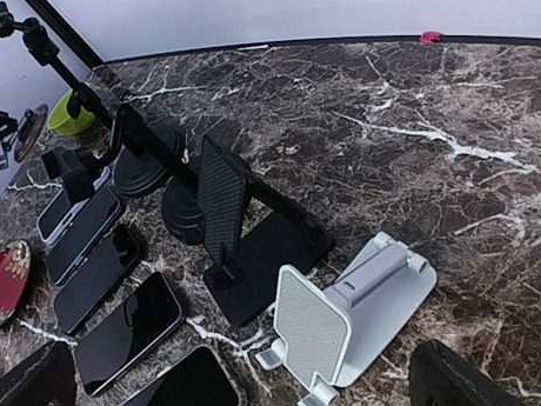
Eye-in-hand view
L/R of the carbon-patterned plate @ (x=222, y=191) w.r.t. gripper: left
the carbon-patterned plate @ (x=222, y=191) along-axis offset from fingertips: 7.1 in
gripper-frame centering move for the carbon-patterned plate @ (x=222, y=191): left by 0.5 in and down by 1.9 in
